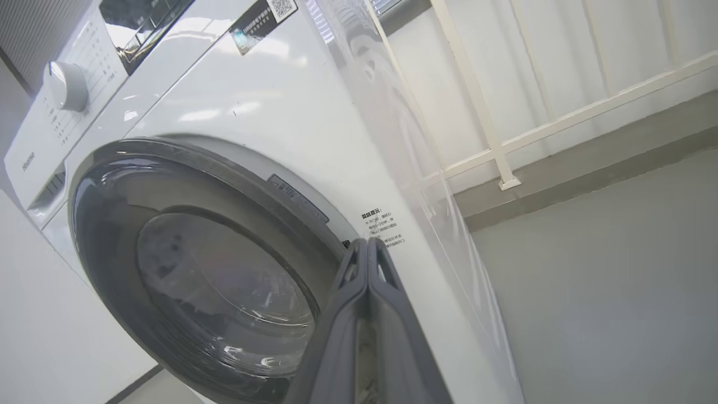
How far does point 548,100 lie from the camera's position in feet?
2.79

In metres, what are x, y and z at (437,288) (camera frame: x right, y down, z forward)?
(0.078, 0.083, 0.268)

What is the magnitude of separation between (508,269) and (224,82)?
82.7 cm

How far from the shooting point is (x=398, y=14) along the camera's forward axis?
2.780ft

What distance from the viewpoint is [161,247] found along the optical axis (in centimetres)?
37.1

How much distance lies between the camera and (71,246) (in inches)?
15.55

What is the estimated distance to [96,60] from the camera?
27.1 centimetres

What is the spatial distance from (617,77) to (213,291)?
1.17 metres

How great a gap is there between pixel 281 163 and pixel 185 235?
0.678 feet

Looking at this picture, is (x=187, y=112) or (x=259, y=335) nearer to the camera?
(x=187, y=112)

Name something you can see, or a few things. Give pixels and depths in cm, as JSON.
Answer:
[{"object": "control knob", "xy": [64, 86], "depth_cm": 27.6}]

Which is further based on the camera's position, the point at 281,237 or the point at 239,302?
the point at 239,302

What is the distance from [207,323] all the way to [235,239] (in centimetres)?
20.6

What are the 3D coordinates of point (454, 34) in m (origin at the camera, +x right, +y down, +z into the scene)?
(0.290, -0.501, 0.813)

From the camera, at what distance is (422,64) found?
0.90m

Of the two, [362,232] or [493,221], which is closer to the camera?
[362,232]

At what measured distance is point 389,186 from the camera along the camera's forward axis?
0.24m

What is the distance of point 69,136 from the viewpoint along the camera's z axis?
31.1 cm
